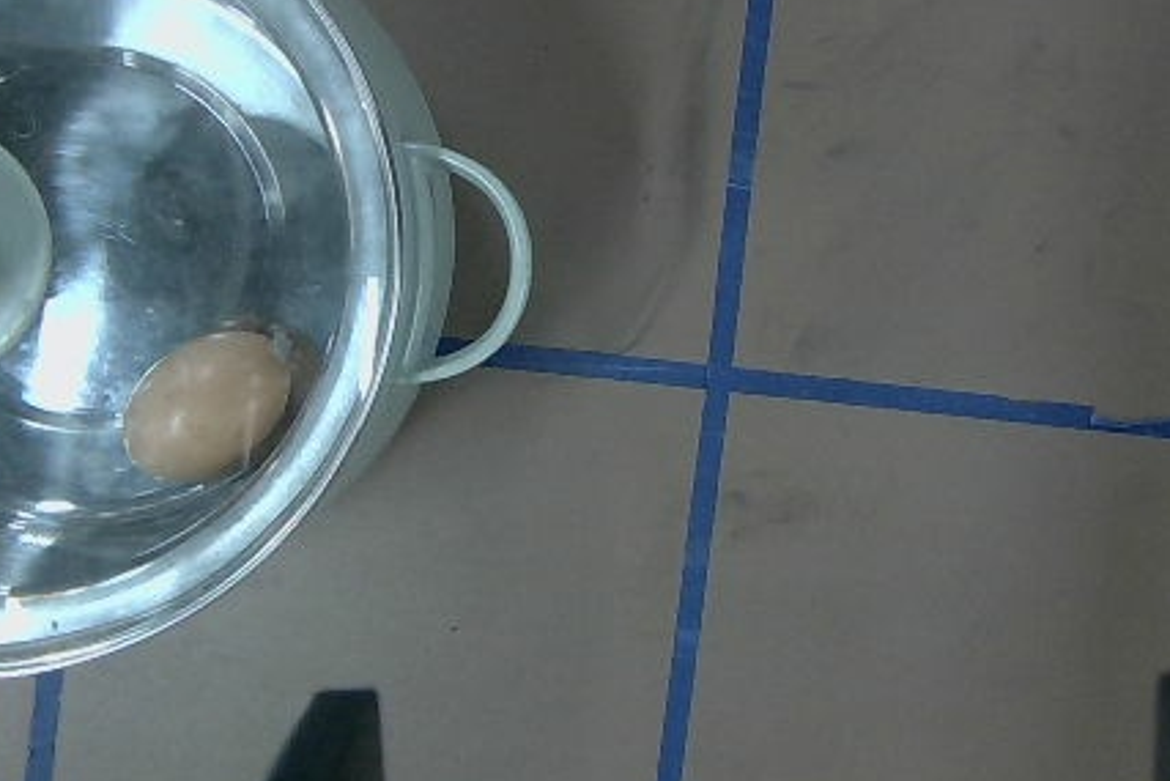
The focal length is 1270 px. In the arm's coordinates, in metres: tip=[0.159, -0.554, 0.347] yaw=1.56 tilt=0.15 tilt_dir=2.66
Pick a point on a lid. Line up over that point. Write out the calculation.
Lid: at (39, 34)
Spot straight below the gripper: (641, 422)
Gap right in the picture ~ -0.199 m
Gap up in the picture ~ 0.140 m
Picture right, in the arm's axes = (cos(yaw), sin(yaw)) = (cos(1.56), sin(1.56)) = (0.011, 1.000)
Picture up, in the arm's axes = (-sin(yaw), cos(yaw)) = (-1.000, 0.011)
Move = gap right * picture right + gap up * picture up = -0.199 * (0.011, 1.000) + 0.140 * (-1.000, 0.011) = (-0.142, -0.197) m
Target = tip + move = (0.159, -0.554) + (-0.142, -0.197) = (0.017, -0.751) m
Length of the move = sqrt((-0.142)**2 + (-0.197)**2) = 0.243 m
Lined up before the move (within 0.02 m)? 0.243 >= 0.02, so no
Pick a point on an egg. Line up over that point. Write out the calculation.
Egg: at (209, 404)
Spot straight below the gripper: (641, 422)
Gap right in the picture ~ -0.139 m
Gap up in the picture ~ 0.019 m
Picture right, in the arm's axes = (cos(yaw), sin(yaw)) = (cos(1.56), sin(1.56)) = (0.011, 1.000)
Picture up, in the arm's axes = (-sin(yaw), cos(yaw)) = (-1.000, 0.011)
Move = gap right * picture right + gap up * picture up = -0.139 * (0.011, 1.000) + 0.019 * (-1.000, 0.011) = (-0.021, -0.139) m
Target = tip + move = (0.159, -0.554) + (-0.021, -0.139) = (0.138, -0.693) m
Length of the move = sqrt((-0.021)**2 + (-0.139)**2) = 0.141 m
Lined up before the move (within 0.02 m)? 0.141 >= 0.02, so no
